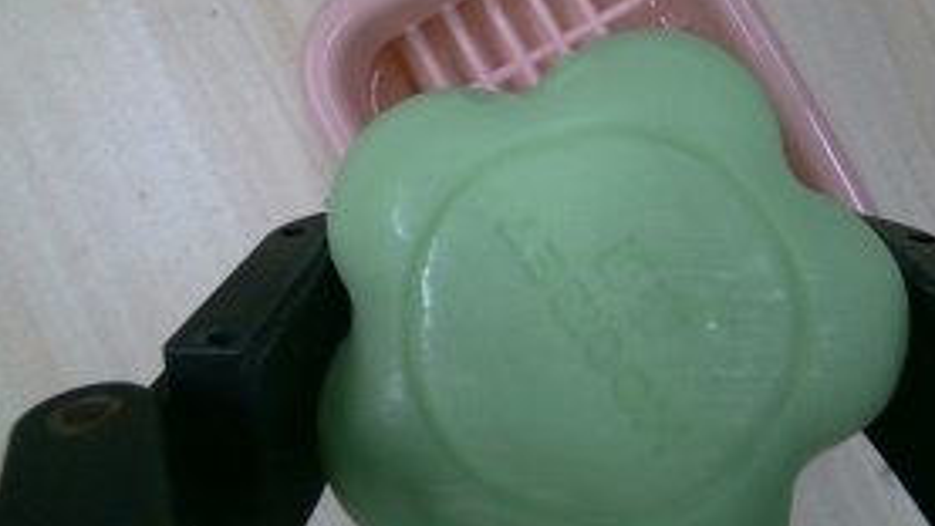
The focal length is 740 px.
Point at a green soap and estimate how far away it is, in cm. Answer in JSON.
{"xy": [626, 342], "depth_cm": 6.9}
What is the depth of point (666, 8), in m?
0.15
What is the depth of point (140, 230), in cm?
17.0
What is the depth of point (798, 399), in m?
0.07
